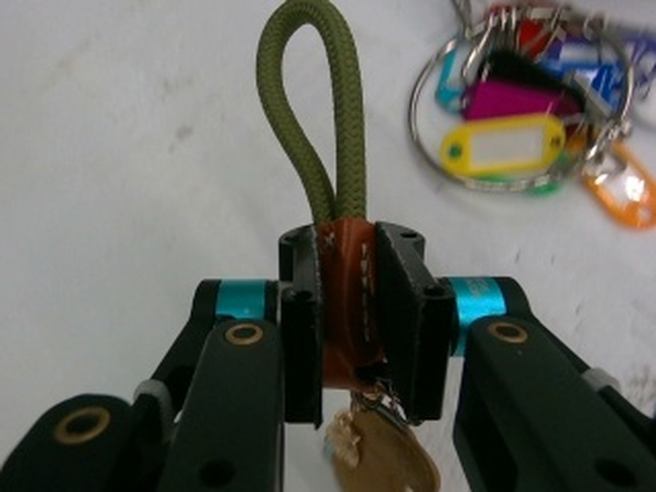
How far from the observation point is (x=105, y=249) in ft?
0.674

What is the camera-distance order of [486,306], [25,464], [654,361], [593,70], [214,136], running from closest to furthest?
[25,464] → [486,306] → [654,361] → [593,70] → [214,136]

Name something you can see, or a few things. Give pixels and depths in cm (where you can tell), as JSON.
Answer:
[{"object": "brass tag", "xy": [388, 458]}, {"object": "orange-brown leather wrap", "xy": [345, 302], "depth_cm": 10.5}]

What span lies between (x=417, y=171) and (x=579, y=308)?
83 millimetres

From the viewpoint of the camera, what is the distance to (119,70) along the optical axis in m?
0.241

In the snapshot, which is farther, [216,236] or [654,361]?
[216,236]

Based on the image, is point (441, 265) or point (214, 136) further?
point (214, 136)

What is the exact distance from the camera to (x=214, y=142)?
0.217 m

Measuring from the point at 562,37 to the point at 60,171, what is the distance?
0.811 ft

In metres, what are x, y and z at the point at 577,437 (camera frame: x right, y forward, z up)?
(0.028, 0.051, -0.022)

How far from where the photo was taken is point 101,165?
0.222m

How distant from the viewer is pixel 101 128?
9.04 inches

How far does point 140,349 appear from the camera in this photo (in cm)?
18.7

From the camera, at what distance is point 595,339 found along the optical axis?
0.551 ft

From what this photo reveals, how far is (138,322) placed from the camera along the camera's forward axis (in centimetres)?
19.1

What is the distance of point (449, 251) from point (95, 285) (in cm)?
15.9

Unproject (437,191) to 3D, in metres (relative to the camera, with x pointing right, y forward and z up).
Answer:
(0.047, 0.195, 0.023)

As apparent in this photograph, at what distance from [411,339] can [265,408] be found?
0.117 ft
